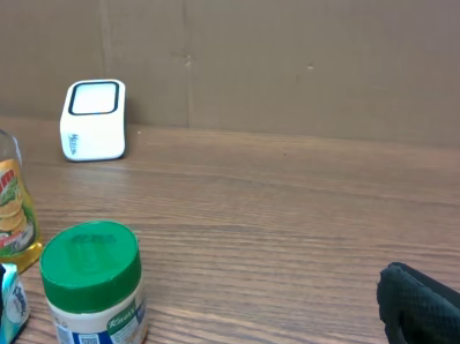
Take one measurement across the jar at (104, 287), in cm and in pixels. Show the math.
Physical size ~ 5.9 cm
Edge pixels: (47, 294), (141, 283)
Apparent size = sqrt((141 - 47)**2 + (294 - 283)**2) = 95 px
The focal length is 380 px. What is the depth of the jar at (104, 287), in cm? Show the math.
Depth = focal length * physical size / apparent size = 380 * 5.9 / 95 = 23.6 cm
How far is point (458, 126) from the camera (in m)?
0.553
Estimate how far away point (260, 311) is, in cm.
30.6
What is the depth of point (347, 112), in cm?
58.5
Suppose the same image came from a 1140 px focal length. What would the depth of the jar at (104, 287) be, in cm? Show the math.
Depth = focal length * physical size / apparent size = 1140 * 5.9 / 95 = 70.8 cm
